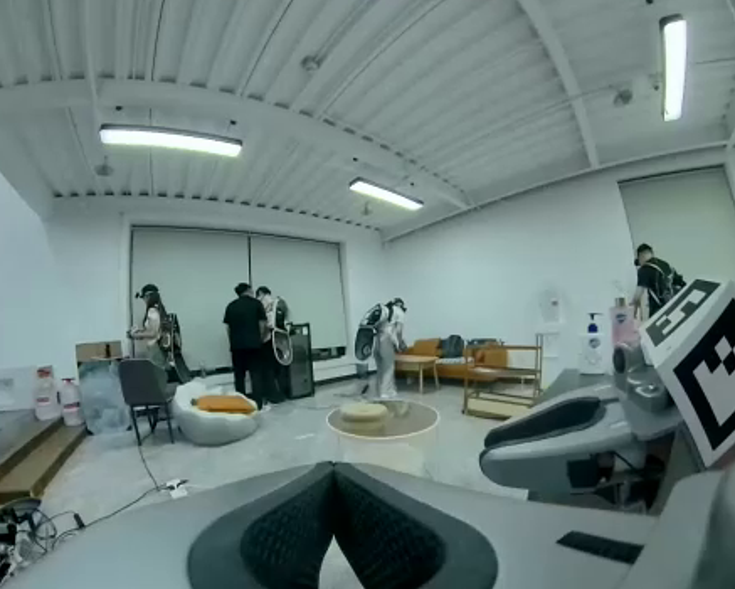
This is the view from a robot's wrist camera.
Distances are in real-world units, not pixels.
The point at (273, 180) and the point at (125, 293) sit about 239.3 centimetres from each other.
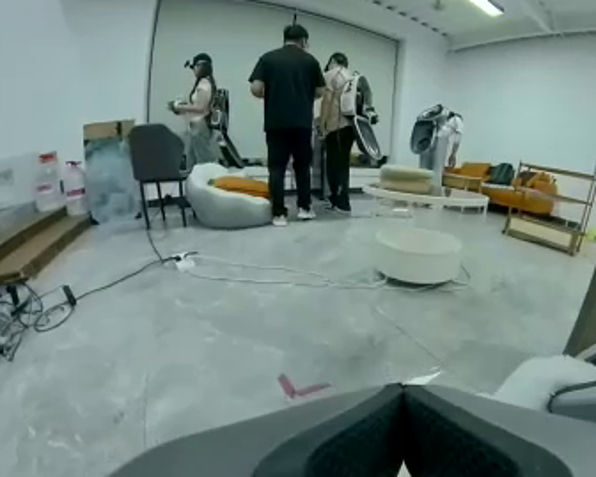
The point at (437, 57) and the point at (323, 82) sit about 327.2 centimetres from each other.
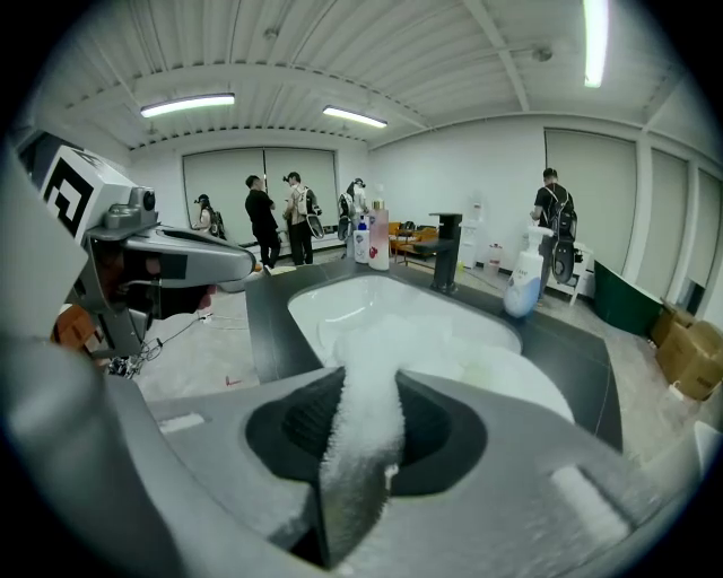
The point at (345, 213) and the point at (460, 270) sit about 228.2 centimetres from each other.
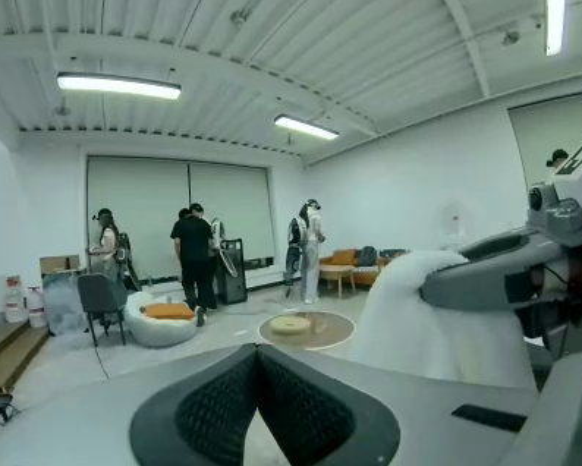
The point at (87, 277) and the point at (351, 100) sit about 387.7 centimetres from each other.
